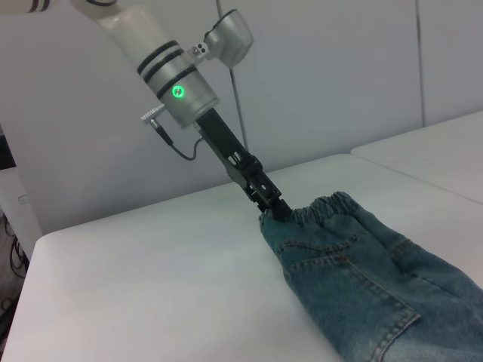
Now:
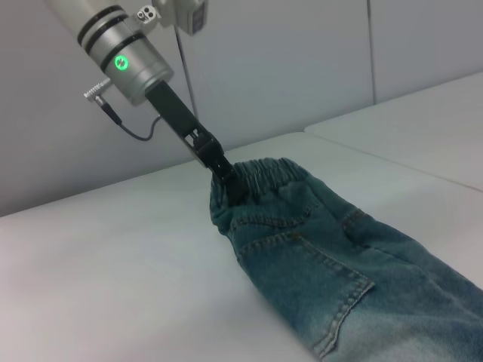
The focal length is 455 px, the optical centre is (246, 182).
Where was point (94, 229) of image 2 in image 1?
[145, 244]
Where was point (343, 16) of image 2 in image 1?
[391, 39]
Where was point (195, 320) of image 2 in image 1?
[242, 335]
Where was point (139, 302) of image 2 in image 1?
[188, 316]
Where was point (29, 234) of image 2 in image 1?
[83, 247]
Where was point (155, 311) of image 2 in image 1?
[203, 325]
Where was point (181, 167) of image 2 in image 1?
[227, 185]
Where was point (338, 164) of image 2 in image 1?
[385, 185]
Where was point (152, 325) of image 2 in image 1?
[200, 339]
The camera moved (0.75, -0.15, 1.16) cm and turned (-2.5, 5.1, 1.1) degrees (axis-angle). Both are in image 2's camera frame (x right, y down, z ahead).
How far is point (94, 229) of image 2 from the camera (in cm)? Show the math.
In image 1: (145, 244)
Lens distortion: small
With the camera's turn undone = (145, 244) rotated by (2.5, -5.1, -1.1) degrees = (103, 227)
Parallax in x = 103 − 94 = 9 px, too small to triangulate
Depth ≈ 62.1 cm
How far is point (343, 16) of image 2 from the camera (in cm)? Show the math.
In image 1: (391, 39)
Lens distortion: small
With the camera's turn undone = (391, 39) rotated by (2.5, -5.1, -1.1) degrees = (346, 18)
Parallax in x = 346 − 343 = 3 px, too small to triangulate
Depth ≈ 83.8 cm
